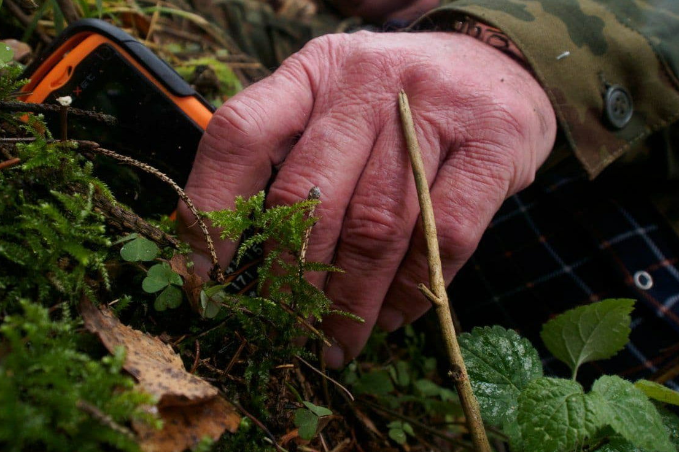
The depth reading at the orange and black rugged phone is 25.5 centimetres.
